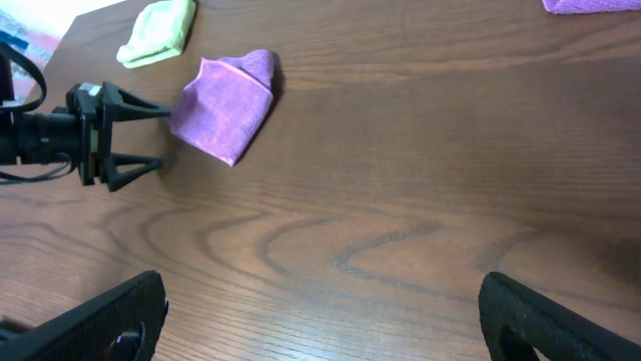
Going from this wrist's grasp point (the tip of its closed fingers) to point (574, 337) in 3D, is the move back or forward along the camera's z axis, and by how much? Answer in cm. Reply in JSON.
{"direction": "back", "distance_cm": 3.4}

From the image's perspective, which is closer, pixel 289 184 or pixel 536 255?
pixel 536 255

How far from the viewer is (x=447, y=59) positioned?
382 millimetres

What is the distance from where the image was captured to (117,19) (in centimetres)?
78.6

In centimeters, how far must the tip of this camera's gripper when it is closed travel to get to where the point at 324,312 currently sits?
24.7

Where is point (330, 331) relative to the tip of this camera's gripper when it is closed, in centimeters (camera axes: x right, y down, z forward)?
(1.2, 11.2, 21.8)

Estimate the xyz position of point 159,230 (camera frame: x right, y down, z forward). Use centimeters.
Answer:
(-22.0, 7.1, 45.1)

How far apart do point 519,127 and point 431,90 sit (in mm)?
101

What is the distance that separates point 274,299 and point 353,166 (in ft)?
0.553

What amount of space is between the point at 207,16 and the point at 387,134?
46.7 cm

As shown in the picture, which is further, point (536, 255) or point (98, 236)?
point (98, 236)

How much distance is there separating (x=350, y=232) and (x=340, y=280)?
0.050 meters

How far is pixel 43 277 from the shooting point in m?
0.508

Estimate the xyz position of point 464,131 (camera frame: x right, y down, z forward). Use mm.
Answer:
(154, -49, 340)

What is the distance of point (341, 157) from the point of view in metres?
0.384

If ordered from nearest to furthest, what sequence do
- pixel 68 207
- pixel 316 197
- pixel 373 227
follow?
pixel 373 227 → pixel 316 197 → pixel 68 207

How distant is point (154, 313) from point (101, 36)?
3.031 ft

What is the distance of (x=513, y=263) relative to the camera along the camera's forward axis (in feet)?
0.909

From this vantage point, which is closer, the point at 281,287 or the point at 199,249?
the point at 281,287

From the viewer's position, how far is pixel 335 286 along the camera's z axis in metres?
0.328

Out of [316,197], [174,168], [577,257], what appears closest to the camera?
[577,257]

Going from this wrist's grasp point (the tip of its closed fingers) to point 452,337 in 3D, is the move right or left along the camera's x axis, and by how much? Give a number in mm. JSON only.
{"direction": "right", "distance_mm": 114}

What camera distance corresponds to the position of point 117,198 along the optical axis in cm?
51.4

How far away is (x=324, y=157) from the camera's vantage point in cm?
39.4

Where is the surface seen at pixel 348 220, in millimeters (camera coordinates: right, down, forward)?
(33, 44, 350)

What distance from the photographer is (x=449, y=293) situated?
0.287m

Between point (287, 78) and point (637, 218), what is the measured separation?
408 mm
